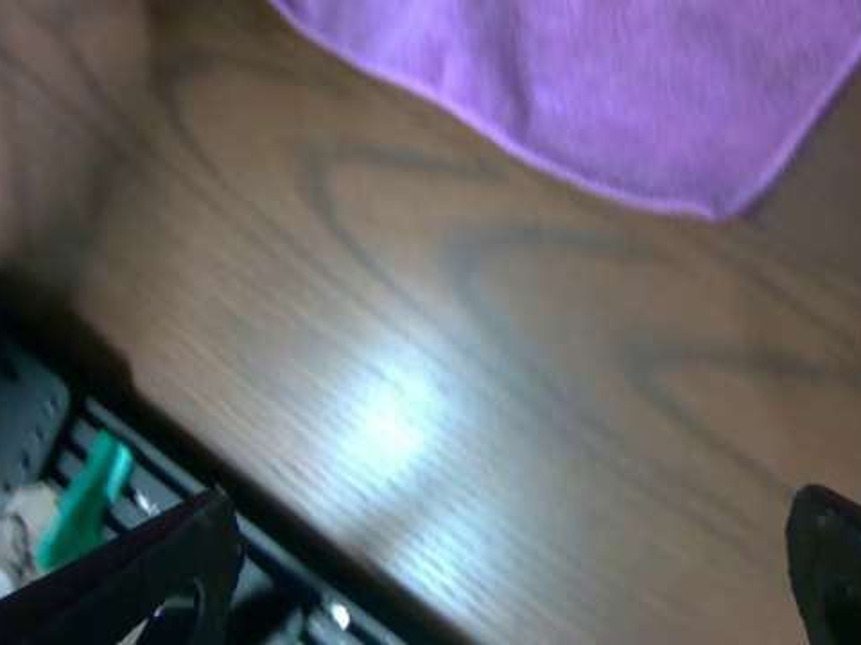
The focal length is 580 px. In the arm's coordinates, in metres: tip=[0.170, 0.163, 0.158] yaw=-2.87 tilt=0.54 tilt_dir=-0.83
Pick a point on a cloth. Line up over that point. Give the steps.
Cloth: pixel (655, 99)
Where the gripper would land: (605, 415)
Gap right in the picture: about 0.023 m
Gap up in the picture: about 0.137 m
Picture right, in the arm's axes = (cos(yaw), sin(yaw)) = (cos(-2.87), sin(-2.87)) = (-0.963, -0.268)
Picture up, in the arm's axes = (-sin(yaw), cos(yaw)) = (0.268, -0.963)
Move = gap right * picture right + gap up * picture up = 0.023 * (-0.963, -0.268) + 0.137 * (0.268, -0.963) = (0.015, -0.138) m
Target = tip + move = (0.170, 0.163) + (0.015, -0.138) = (0.185, 0.025) m
Distance to move = sqrt(0.015^2 + (-0.138)^2) = 0.139 m
Lined up before moving (within 0.02 m)? 0.139 >= 0.02, so no
